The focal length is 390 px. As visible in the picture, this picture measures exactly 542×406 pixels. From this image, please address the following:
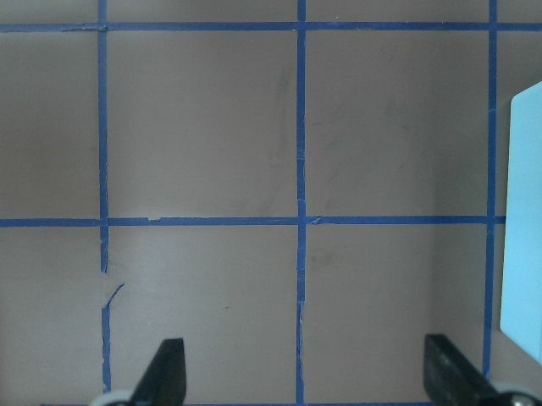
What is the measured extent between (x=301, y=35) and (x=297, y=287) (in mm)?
311

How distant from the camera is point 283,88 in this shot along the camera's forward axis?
18.94 inches

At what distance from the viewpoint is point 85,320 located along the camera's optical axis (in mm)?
492

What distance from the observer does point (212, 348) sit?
496mm

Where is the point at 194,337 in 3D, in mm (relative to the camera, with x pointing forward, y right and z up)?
(495, -103, -174)

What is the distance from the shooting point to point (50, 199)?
0.484m

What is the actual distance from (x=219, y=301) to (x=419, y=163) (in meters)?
0.304

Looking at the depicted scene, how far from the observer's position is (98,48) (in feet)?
1.562

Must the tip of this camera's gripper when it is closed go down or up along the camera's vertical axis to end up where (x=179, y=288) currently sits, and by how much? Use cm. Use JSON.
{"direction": "down", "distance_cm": 5.0}

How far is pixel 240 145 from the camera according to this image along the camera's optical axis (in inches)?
19.05

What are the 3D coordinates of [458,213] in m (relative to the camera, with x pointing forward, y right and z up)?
(0.491, 0.229, -0.016)

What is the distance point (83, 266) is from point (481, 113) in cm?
53.1

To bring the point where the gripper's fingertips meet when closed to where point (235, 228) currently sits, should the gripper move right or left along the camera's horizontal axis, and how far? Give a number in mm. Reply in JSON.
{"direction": "left", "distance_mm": 61}

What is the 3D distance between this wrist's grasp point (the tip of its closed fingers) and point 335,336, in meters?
0.361

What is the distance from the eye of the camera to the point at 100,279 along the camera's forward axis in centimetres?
49.0

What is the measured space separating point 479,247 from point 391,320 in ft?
0.475

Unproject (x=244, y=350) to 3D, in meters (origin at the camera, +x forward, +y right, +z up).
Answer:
(0.496, -0.040, -0.191)

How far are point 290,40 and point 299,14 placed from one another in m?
0.033

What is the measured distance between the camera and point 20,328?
1.613 ft

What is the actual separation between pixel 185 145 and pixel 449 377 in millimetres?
415

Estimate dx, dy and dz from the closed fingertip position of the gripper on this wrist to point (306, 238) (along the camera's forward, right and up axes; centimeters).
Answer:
(33.1, 2.8, 1.2)

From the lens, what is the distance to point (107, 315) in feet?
1.615
